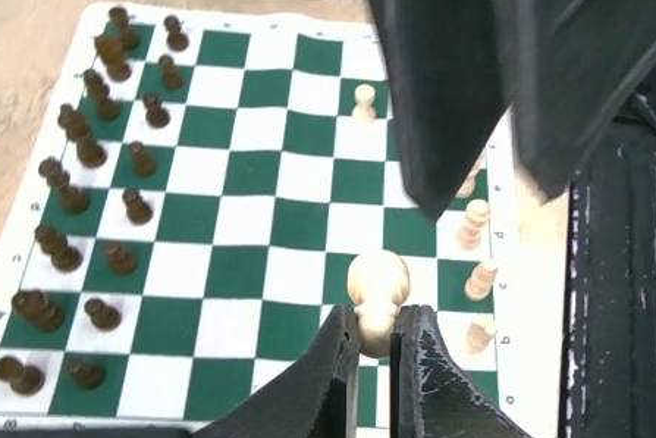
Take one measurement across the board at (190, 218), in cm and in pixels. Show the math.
Physical span: about 33.5 cm
Opposite edges: (9, 214), (517, 226)
Apparent span = sqrt((517 - 9)^2 + (226 - 214)^2) = 508 px
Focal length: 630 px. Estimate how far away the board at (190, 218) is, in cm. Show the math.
Distance = focal length * physical span / apparent span = 630 * 33.5 / 508 = 41.5 cm
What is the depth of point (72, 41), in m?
0.475
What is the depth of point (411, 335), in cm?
12.4
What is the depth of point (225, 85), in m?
0.469
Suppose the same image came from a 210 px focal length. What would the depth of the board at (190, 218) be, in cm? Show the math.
Distance = focal length * physical span / apparent span = 210 * 33.5 / 508 = 13.8 cm
